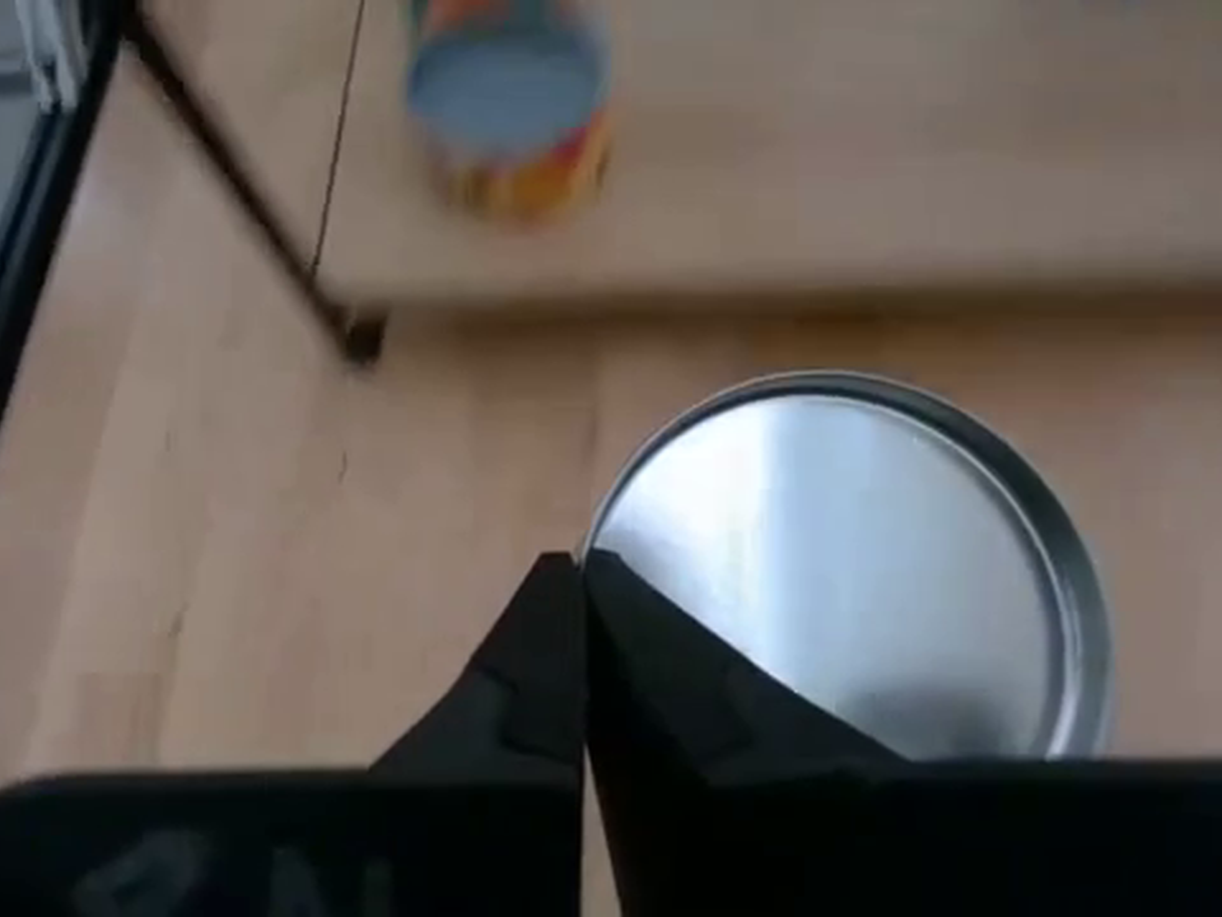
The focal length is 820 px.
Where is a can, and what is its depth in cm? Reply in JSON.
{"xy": [505, 75], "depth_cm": 25.9}
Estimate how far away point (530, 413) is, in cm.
28.8
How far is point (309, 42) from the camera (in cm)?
38.4
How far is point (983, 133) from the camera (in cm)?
25.6
